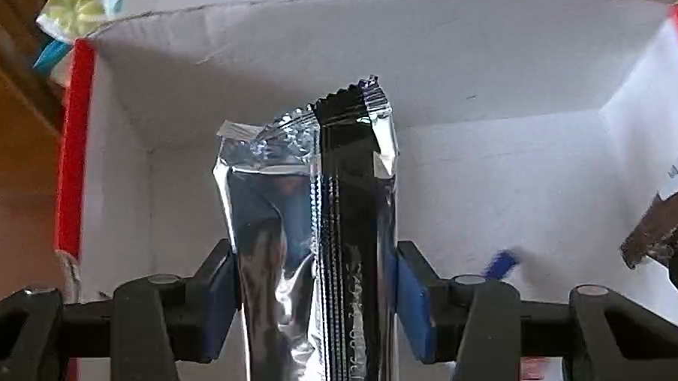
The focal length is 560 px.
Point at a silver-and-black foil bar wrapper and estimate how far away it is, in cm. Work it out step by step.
Location: (315, 242)
Edge pixels: (230, 244), (396, 244)
Span in the image = 396 - 230 = 166 px
True span ≈ 3.9 cm
Depth = focal length · true span / span in the image = 560 · 3.9 / 166 = 13.2 cm
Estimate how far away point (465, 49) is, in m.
0.252
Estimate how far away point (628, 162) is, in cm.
28.6
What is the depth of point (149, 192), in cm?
29.1
